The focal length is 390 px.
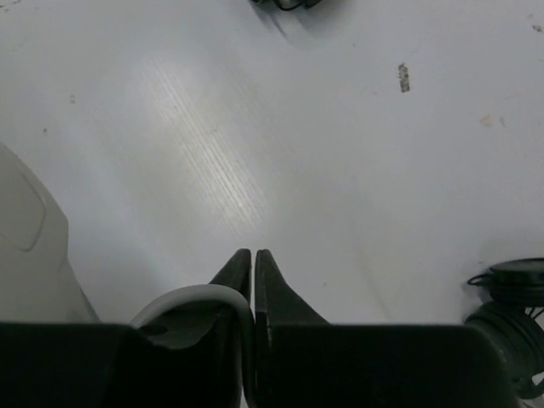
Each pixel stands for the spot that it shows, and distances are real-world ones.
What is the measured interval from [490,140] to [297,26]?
0.770 feet

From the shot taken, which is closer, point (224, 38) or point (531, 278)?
point (531, 278)

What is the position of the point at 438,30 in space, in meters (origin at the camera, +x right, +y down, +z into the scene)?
(0.180, -0.188, 0.422)

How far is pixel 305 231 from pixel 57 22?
0.33 metres

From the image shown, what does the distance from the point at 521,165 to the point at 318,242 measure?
0.760ft

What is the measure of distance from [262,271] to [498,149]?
38.7 cm

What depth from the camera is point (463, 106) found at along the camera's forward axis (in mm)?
413

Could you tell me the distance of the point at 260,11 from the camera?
0.41 metres

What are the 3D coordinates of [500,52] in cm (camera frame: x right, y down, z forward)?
(24.8, -16.5, 42.5)

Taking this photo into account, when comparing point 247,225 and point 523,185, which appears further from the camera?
point 523,185

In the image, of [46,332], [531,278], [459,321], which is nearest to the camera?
[46,332]

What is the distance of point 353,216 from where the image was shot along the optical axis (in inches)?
15.32

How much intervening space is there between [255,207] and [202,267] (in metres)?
0.08

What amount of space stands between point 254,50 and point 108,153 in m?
0.18

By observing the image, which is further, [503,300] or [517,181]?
[517,181]

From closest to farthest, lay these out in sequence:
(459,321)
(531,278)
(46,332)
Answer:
1. (46,332)
2. (531,278)
3. (459,321)

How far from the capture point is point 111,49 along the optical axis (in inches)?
15.43

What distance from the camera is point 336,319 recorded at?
0.38m

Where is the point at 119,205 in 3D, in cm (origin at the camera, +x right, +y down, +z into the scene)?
(-14.7, 0.2, 37.3)

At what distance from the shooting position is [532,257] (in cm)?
39.8

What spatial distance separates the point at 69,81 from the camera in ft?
1.26

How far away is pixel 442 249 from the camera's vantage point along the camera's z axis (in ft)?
1.28

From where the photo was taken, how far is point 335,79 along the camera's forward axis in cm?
40.6
